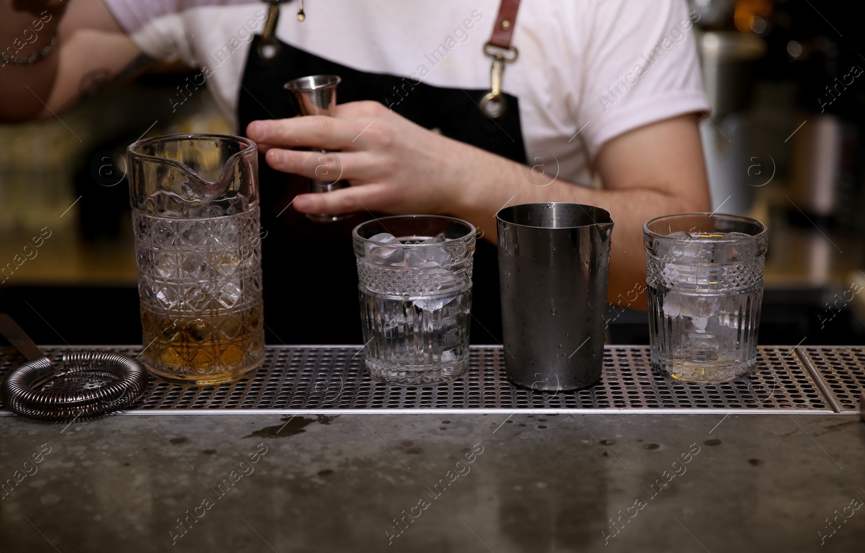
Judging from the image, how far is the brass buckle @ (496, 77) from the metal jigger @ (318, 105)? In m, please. about 0.227 m
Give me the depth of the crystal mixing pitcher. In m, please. about 0.827 m
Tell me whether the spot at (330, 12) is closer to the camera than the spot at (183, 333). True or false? false
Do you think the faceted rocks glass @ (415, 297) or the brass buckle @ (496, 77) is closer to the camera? the faceted rocks glass
